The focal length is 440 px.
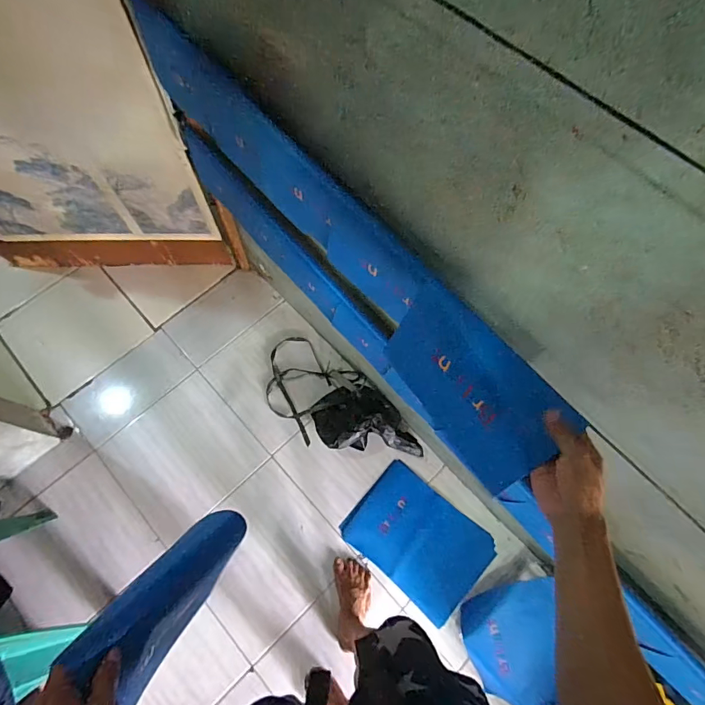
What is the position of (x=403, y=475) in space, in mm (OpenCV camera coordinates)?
(161, 391, 1391)

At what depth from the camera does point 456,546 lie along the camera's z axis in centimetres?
132.4

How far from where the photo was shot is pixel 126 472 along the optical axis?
4.469ft

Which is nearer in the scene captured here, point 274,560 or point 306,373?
point 274,560

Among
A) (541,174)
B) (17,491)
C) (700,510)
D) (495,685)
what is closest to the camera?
(541,174)

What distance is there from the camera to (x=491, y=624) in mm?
1200

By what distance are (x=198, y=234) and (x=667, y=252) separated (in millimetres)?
1367

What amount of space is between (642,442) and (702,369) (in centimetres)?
18.2

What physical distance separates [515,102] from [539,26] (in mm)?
64

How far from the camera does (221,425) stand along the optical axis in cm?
144.0

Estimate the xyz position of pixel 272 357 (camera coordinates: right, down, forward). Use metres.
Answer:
(-0.278, 0.017, 1.524)

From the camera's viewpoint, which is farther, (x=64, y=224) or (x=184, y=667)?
(x=64, y=224)

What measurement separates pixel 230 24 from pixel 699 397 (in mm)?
778

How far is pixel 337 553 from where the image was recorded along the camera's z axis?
4.260 ft

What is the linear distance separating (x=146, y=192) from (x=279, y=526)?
1.071 metres

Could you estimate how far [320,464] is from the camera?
1.399 m

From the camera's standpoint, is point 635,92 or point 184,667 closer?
point 635,92

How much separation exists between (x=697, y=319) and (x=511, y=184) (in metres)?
0.213

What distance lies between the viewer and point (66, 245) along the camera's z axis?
1541mm

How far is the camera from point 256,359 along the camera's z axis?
152.0 centimetres

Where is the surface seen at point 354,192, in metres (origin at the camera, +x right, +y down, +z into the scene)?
(0.003, -0.237, 0.647)

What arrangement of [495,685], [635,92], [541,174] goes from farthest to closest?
[495,685] > [541,174] > [635,92]

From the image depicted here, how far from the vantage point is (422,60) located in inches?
16.86
